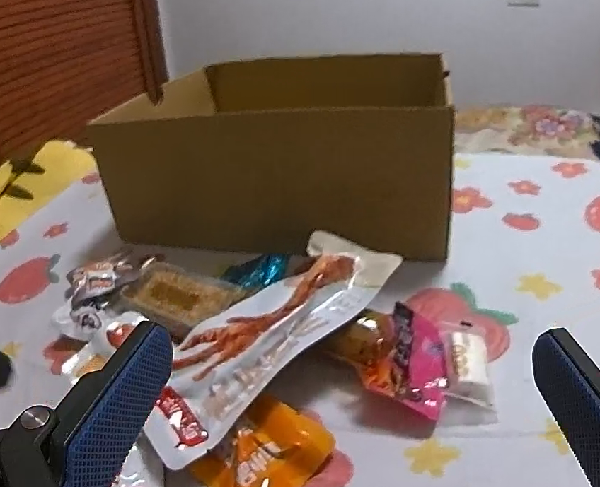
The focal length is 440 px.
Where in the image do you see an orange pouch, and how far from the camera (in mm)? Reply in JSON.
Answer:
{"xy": [262, 461], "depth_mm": 195}

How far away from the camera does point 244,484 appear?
0.599ft

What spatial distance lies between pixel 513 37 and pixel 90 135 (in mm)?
2117

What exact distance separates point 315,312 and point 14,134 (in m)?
0.941

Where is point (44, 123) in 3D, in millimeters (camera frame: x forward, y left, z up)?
(925, 646, 277)

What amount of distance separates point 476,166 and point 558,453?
35.4 centimetres

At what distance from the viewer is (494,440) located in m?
0.192

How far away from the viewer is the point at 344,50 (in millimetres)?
2063

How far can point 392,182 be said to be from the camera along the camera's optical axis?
29.6cm

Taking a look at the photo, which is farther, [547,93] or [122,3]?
[547,93]

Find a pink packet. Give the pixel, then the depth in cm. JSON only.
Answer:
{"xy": [422, 355], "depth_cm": 23.7}

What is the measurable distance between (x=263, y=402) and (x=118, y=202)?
0.250 m

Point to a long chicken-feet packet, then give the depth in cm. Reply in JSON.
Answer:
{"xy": [287, 334], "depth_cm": 22.8}

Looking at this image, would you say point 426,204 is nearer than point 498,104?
Yes

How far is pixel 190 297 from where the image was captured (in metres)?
0.304

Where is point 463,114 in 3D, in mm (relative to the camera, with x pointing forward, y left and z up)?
(1363, -551, 438)

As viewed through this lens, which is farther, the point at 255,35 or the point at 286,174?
the point at 255,35

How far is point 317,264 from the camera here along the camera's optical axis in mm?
267

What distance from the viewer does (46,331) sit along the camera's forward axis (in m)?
0.305

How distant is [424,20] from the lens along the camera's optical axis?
6.151 feet
